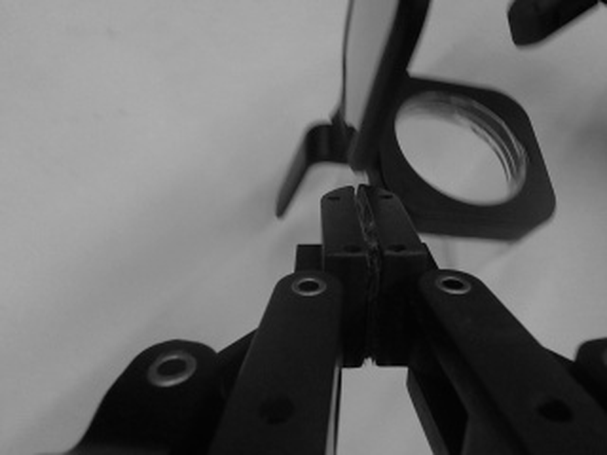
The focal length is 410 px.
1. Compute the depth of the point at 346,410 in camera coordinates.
18.6 centimetres
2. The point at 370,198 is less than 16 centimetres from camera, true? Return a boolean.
true
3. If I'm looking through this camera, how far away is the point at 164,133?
24.7 centimetres
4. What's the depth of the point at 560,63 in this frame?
36.7 centimetres
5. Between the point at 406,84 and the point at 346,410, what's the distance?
14.8 centimetres
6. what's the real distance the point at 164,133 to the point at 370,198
17.0 centimetres
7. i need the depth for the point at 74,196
21.7 centimetres
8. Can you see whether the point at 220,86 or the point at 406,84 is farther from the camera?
the point at 220,86
